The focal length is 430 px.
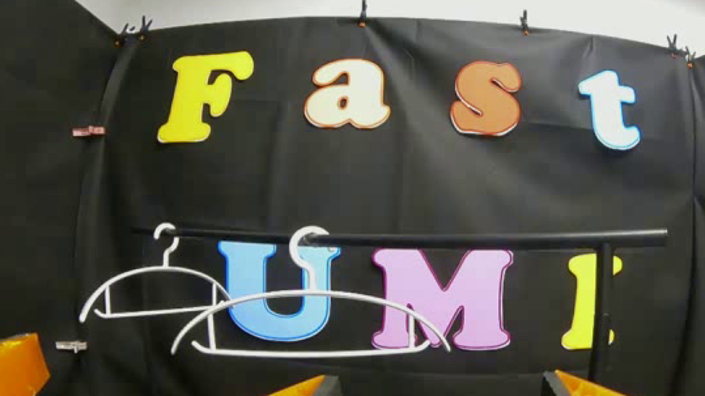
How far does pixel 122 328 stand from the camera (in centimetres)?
102.1

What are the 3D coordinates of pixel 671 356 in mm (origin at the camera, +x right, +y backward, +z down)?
(884, -857, 533)

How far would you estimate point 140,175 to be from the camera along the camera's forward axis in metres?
1.113

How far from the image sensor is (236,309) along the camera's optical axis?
103.2 cm

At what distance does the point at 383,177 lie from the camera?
3.532ft

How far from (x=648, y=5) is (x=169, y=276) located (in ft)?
7.597

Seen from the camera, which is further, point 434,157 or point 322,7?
point 322,7

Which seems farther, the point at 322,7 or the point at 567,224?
the point at 322,7

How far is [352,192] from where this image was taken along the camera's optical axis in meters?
1.074

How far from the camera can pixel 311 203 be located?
3.526ft

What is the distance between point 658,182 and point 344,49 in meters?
1.028

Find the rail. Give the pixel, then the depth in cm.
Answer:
(449, 239), 42.7 cm

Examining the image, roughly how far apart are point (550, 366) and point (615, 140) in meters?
0.746

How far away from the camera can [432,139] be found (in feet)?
3.566

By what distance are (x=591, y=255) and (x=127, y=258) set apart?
4.232 feet

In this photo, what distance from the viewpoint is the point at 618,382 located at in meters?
0.884

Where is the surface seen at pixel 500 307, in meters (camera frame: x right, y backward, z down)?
(0.364, -0.972, 0.318)
